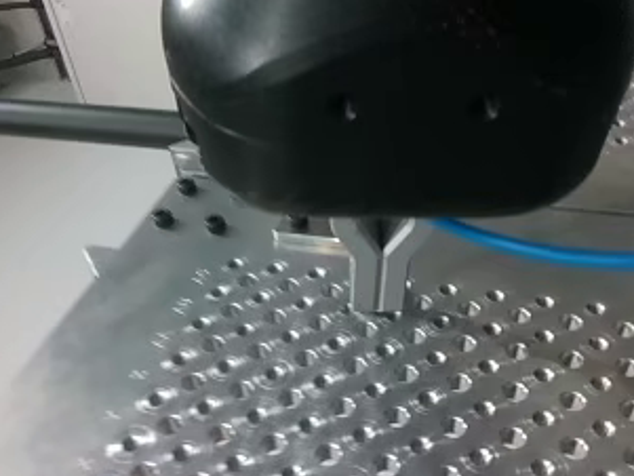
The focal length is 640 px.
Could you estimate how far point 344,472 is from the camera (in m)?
0.213

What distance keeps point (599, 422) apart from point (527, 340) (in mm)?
42

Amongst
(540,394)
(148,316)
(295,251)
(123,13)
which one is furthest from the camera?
(123,13)

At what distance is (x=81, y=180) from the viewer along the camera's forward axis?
1695mm

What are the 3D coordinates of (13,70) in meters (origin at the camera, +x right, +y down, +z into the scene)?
(-0.988, -0.545, 2.132)

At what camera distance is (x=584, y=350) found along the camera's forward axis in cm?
24.6

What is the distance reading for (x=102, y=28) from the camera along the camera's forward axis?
1.739 meters

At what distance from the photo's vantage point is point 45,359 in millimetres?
266

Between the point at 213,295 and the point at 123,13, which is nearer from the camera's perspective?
the point at 213,295

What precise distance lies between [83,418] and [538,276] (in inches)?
7.72

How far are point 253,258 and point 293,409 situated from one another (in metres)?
0.092

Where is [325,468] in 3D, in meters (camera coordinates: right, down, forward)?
(0.003, 0.078, 0.215)

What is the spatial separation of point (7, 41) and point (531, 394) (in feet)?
7.365

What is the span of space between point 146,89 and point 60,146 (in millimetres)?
293

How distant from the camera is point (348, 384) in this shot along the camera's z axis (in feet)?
0.796

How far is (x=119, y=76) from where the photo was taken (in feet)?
5.986

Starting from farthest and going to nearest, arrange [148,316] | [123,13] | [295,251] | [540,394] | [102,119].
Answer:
[123,13]
[102,119]
[295,251]
[148,316]
[540,394]

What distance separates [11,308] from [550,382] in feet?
4.332

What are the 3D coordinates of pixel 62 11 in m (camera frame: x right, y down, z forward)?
(-0.676, -0.601, 1.738)

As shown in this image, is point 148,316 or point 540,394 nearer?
point 540,394

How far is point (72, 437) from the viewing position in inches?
9.19

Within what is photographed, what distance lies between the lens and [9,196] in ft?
5.449

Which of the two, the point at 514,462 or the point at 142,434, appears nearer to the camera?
the point at 514,462
